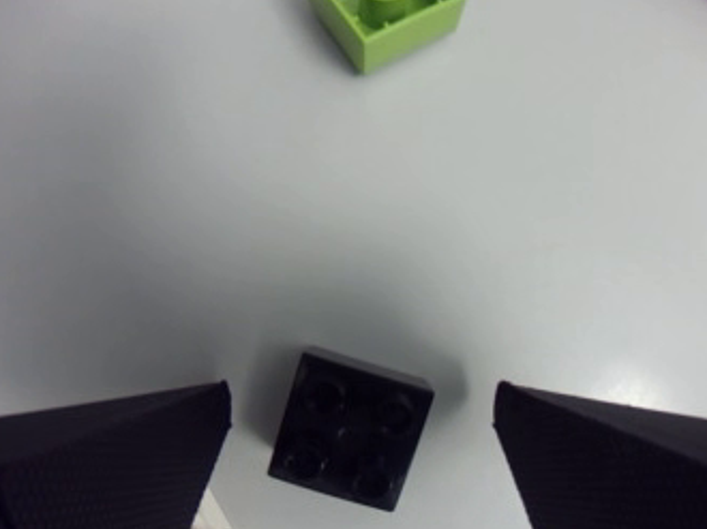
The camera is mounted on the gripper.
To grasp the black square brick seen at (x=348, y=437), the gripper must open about three centimetres.
